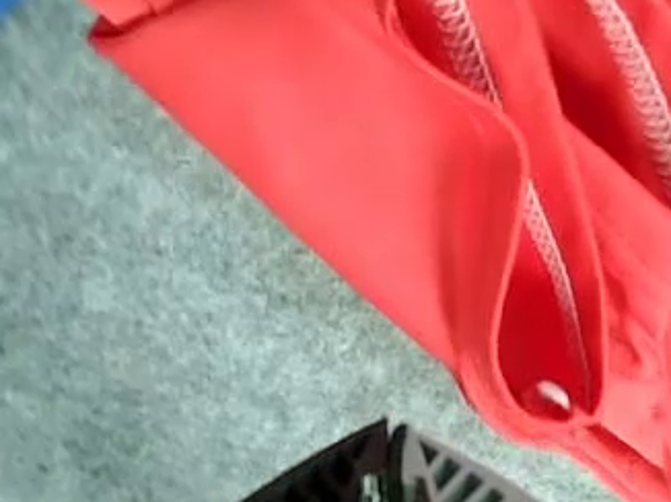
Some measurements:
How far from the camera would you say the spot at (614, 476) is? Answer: About 8 inches.
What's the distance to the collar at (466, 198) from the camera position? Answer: About 7 inches.
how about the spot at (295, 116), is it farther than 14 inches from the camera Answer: No.
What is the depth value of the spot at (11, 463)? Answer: About 9 inches.
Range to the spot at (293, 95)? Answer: About 7 inches.
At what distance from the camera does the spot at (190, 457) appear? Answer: About 9 inches.
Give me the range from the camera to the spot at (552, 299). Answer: About 7 inches.
